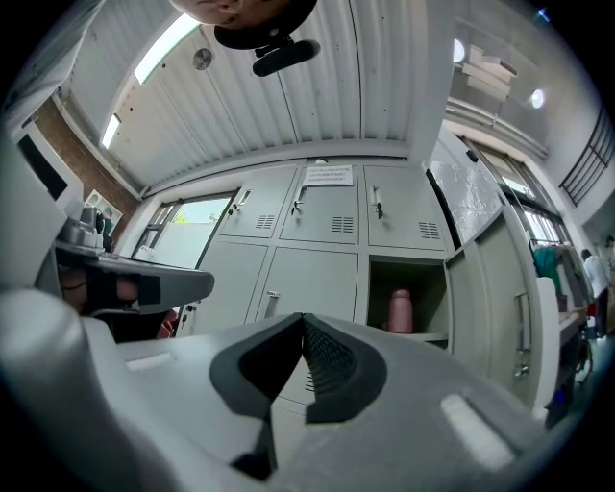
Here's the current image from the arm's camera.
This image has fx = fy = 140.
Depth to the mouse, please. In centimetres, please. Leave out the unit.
Not in this picture

What's the camera depth reading for the spot at pixel (255,282) in centimetres? Leave out the unit.
42.3

Where along the depth axis is the spot at pixel (275,311), counting from the camera in centimetres? Leave out the unit.
36.9

Point to the pink bottle.
(401,310)

